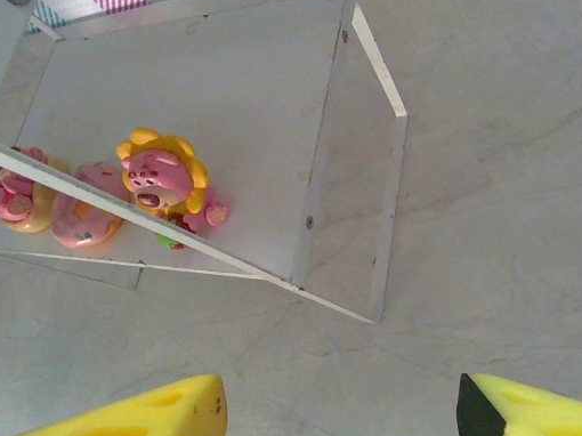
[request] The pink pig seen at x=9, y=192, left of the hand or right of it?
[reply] Left.
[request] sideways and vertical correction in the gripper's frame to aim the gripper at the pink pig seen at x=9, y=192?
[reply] Left by 9.1 in, down by 1.7 in.
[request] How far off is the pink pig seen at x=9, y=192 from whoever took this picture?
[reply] Approx. 12.3 in.
